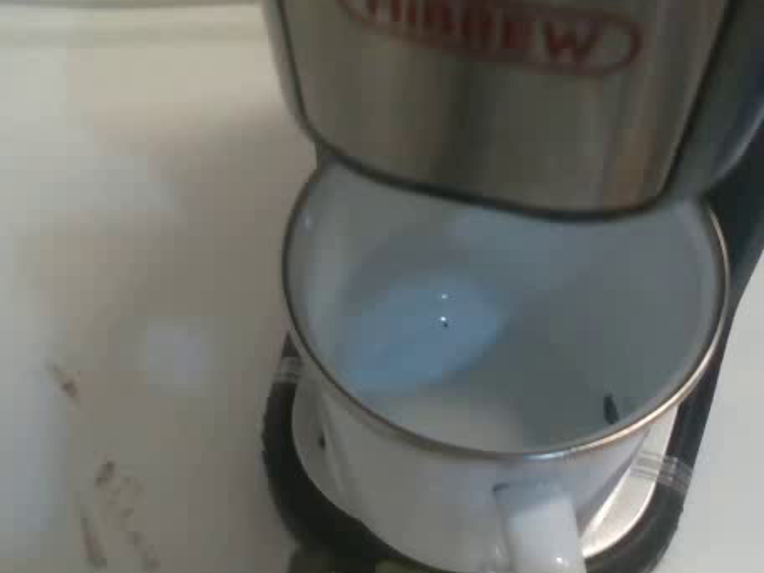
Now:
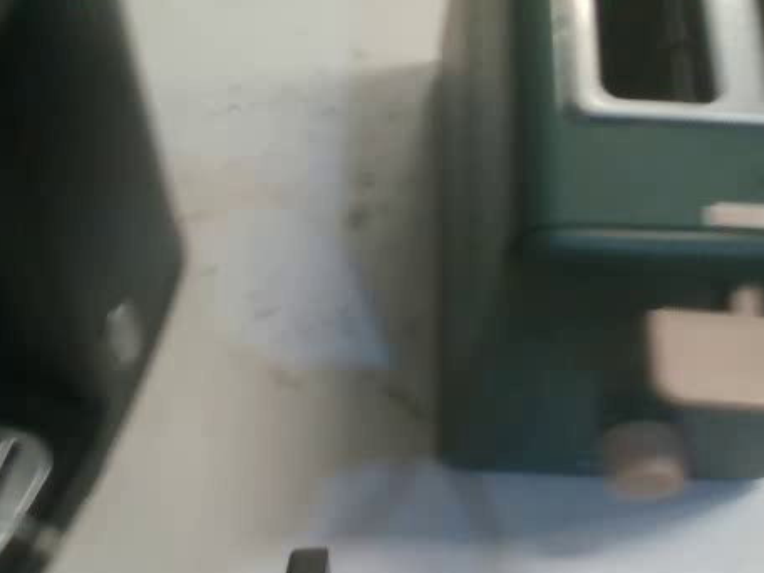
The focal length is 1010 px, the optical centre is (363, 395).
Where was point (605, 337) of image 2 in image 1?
out of view
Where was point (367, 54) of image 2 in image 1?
out of view
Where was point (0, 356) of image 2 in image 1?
hidden
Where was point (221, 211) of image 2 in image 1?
out of view
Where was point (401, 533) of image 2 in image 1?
out of view
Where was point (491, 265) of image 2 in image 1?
out of view
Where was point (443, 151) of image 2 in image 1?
out of view
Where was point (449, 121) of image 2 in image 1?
out of view
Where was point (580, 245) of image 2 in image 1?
out of view
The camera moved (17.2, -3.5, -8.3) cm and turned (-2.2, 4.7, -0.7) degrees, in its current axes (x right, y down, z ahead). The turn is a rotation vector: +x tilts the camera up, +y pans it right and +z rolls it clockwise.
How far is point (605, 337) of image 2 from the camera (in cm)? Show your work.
Same point in image 1: out of view, so can't triangulate
Depth ≈ 29.5 cm
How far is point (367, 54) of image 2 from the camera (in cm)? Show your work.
Same point in image 1: out of view, so can't triangulate
Depth ≈ 48.8 cm
